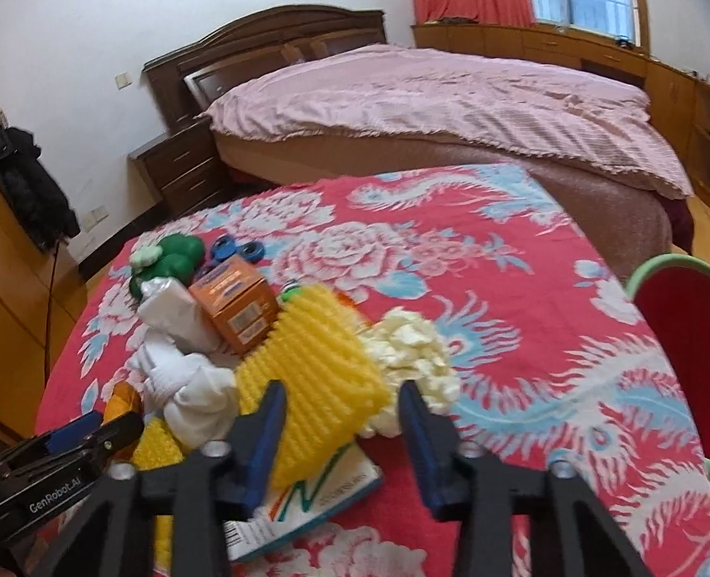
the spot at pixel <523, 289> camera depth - 216 mm
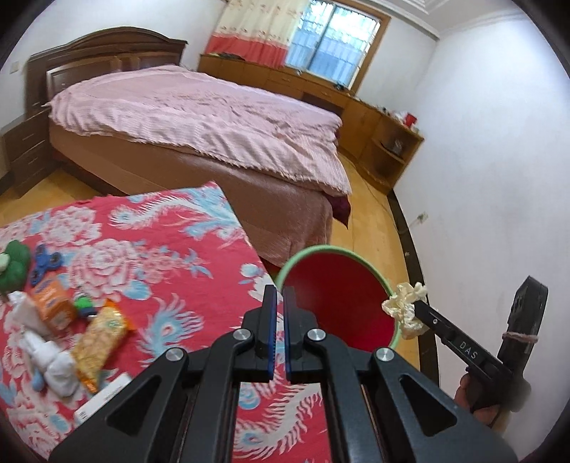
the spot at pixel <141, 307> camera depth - 211 mm
